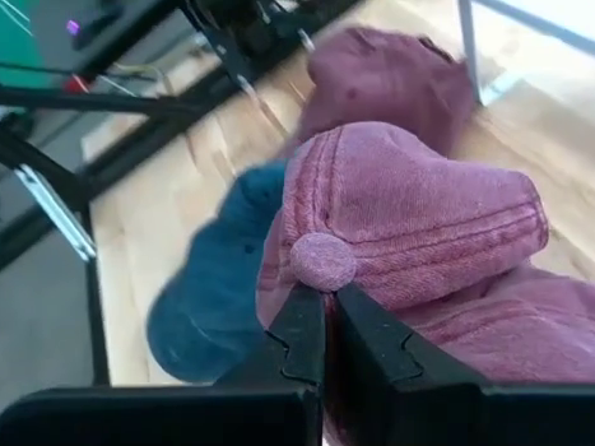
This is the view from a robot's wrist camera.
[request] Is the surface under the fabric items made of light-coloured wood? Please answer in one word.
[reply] Yes
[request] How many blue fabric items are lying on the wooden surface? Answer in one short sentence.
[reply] There is one blue fabric item on the wooden surface.
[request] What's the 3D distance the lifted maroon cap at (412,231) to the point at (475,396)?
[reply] 8.0 centimeters
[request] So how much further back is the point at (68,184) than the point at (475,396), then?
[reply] 58.2 centimeters
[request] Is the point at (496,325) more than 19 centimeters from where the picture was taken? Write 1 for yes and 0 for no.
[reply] 0
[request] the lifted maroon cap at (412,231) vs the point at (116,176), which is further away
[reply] The point at (116,176)
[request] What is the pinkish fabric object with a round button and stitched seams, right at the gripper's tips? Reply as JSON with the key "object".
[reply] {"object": "cap"}
